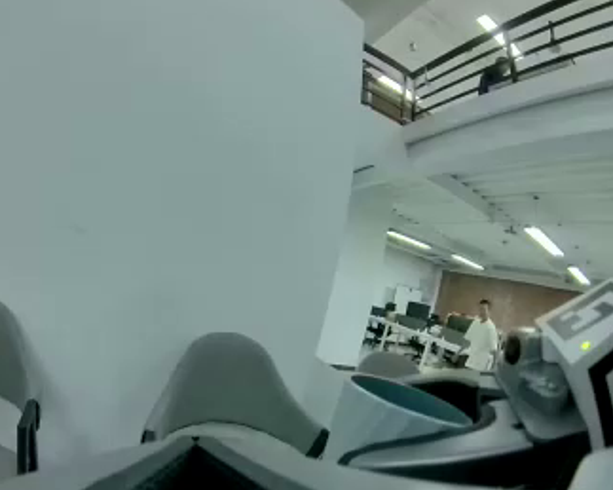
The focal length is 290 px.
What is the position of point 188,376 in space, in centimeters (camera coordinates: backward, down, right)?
(-64.2, 34.1, -28.6)

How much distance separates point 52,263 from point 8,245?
135 mm

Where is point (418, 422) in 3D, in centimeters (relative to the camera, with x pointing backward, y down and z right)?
(-13.1, 8.3, 6.1)

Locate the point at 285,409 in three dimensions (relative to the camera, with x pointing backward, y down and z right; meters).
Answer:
(-0.810, 0.499, -0.037)

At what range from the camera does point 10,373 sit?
391 mm

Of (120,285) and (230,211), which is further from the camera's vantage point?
(230,211)

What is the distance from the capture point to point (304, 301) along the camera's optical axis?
0.971 meters

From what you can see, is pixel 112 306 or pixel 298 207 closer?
pixel 112 306

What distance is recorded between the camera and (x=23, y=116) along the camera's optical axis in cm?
50.5

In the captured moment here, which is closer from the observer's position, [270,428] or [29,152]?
[29,152]

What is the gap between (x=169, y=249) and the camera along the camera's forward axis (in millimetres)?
718

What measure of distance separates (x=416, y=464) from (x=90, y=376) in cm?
82.4

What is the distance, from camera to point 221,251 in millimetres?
804

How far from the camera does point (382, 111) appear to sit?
235.5 centimetres

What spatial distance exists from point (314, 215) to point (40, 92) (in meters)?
0.907

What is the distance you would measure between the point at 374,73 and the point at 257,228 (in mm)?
2179

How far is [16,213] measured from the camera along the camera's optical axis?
49.0cm

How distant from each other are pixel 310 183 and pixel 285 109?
0.829 feet

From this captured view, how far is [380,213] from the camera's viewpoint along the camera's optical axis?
322.0 centimetres

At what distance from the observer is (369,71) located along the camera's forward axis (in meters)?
2.358

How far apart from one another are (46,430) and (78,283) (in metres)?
0.478
